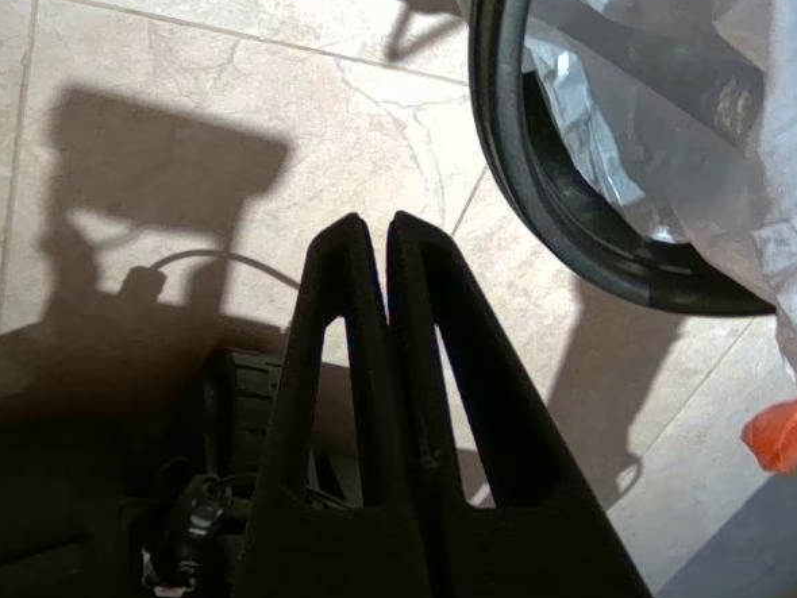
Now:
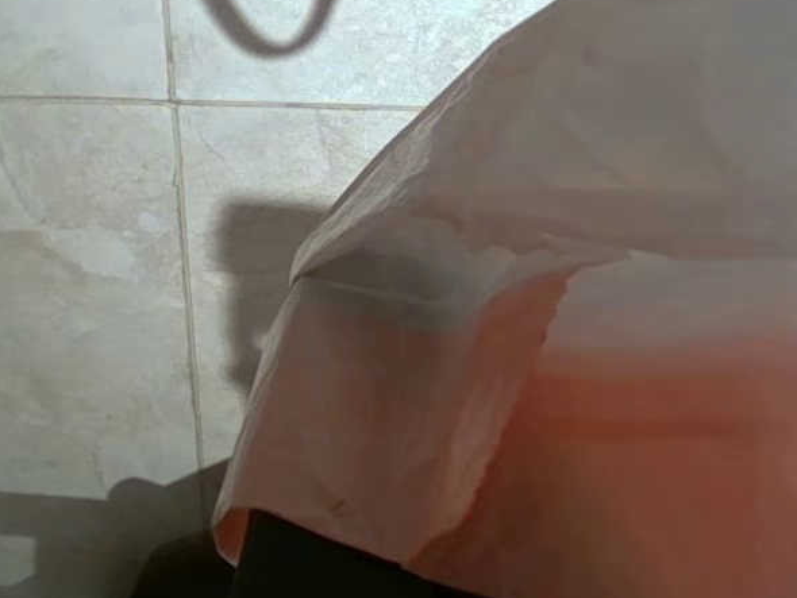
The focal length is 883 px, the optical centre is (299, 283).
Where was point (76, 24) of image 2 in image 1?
out of view
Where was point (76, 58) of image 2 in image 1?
out of view
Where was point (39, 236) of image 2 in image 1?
out of view
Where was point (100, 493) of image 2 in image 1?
out of view
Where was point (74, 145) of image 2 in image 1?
out of view
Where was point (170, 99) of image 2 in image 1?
out of view
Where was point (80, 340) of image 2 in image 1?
out of view
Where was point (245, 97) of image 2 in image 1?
out of view
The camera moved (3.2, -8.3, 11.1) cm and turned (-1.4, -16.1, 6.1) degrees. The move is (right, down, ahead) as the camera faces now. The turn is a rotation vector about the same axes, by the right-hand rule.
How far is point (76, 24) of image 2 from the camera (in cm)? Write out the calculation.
Match in image 1: out of view, so can't triangulate
Estimated depth ~ 36.4 cm
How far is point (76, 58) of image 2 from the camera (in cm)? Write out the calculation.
Match in image 1: out of view, so can't triangulate
Estimated depth ~ 37.4 cm
